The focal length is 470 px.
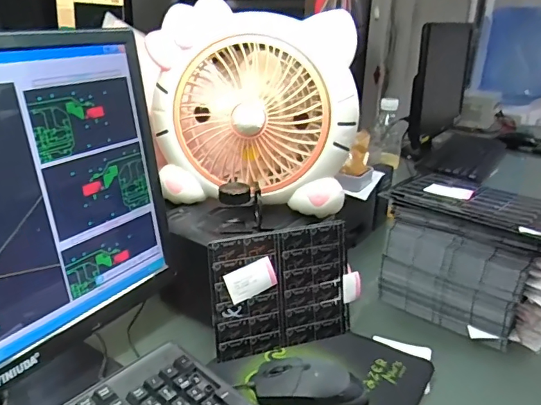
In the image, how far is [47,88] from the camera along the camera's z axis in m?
0.41

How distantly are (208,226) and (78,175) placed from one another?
0.18 meters

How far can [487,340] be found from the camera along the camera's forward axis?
0.59 meters

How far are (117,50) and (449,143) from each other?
1278 millimetres

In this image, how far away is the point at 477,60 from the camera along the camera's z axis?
209.3 cm

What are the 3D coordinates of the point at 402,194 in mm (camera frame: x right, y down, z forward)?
(172, -10, 621)

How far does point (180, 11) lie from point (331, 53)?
0.19 m

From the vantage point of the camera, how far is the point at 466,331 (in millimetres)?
612

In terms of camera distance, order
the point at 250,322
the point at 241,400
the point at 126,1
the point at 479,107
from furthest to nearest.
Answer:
the point at 126,1, the point at 479,107, the point at 250,322, the point at 241,400

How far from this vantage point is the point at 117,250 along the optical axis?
0.50 m

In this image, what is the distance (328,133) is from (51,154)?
12.65 inches

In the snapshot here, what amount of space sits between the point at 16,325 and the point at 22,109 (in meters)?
0.19

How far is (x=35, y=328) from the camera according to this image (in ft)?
1.38

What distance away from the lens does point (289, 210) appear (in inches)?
25.22

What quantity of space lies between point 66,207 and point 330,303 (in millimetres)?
330

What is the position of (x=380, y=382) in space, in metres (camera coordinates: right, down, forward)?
(0.120, 0.198, 0.519)

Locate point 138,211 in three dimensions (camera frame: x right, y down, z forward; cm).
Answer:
(-14.9, 1.1, 52.0)

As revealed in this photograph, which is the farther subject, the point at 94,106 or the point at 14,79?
the point at 94,106

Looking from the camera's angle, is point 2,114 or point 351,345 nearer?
point 2,114

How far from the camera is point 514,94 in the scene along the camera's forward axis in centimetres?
242.2

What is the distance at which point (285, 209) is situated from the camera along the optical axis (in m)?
0.64

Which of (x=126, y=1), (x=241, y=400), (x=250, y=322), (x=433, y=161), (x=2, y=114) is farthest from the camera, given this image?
(x=126, y=1)

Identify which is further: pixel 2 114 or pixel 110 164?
pixel 110 164
